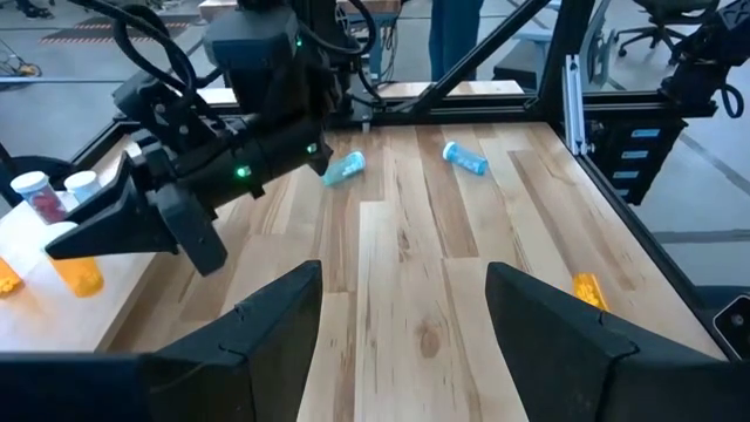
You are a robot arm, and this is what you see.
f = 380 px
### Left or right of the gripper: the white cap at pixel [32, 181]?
Should be left.

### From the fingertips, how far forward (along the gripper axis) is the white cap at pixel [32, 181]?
25.0 cm forward.

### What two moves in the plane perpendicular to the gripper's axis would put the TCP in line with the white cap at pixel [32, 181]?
Move the gripper 34.1 cm left and 3.7 cm down.

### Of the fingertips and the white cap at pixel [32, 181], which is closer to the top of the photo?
The white cap at pixel [32, 181] is nearer the top of the photo than the fingertips.

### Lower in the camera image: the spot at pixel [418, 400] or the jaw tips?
The spot at pixel [418, 400] is lower in the camera image.

